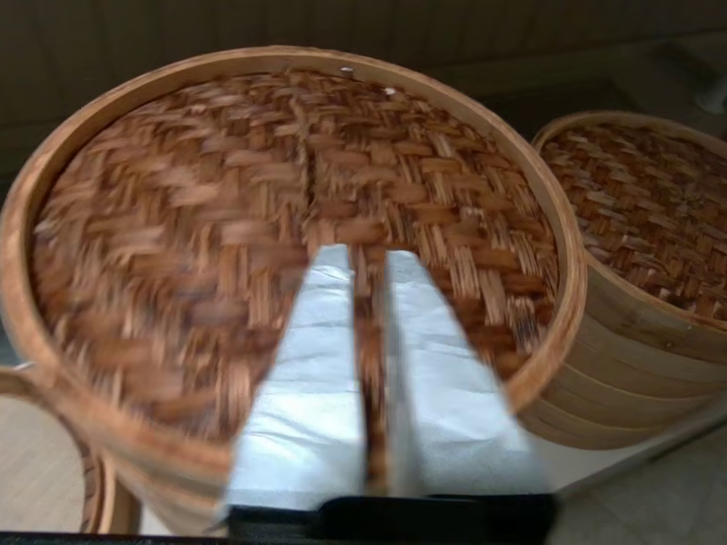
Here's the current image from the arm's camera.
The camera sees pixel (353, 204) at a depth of 24.0 cm.
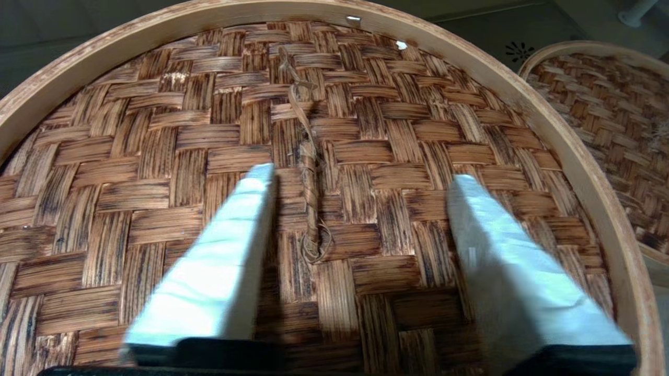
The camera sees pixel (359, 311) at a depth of 11.3 cm.
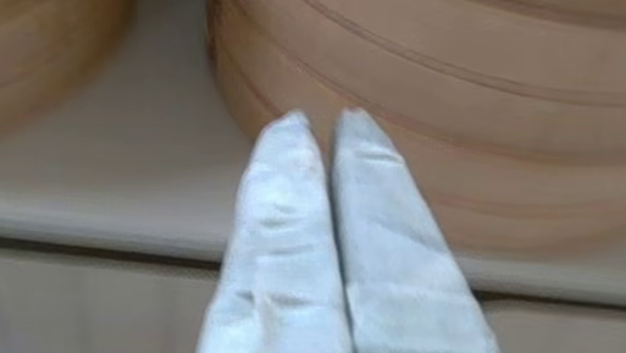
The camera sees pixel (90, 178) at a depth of 34.4 cm.
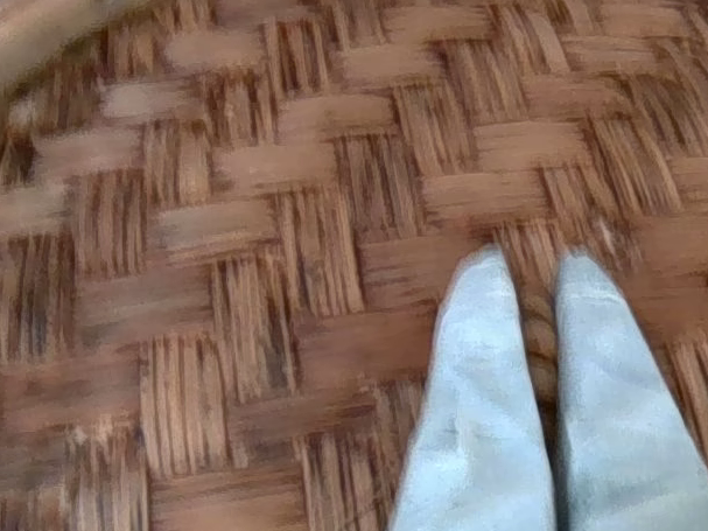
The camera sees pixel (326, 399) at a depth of 12.5 cm.
